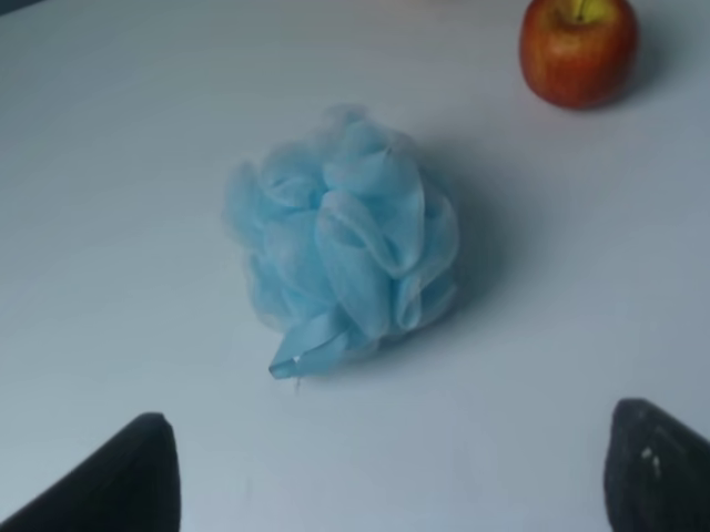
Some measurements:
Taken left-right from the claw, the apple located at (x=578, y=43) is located 5.6 inches to the right.
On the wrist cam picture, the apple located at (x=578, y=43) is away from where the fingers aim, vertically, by 1.5 inches up.
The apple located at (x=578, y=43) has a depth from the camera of 17.6 inches.
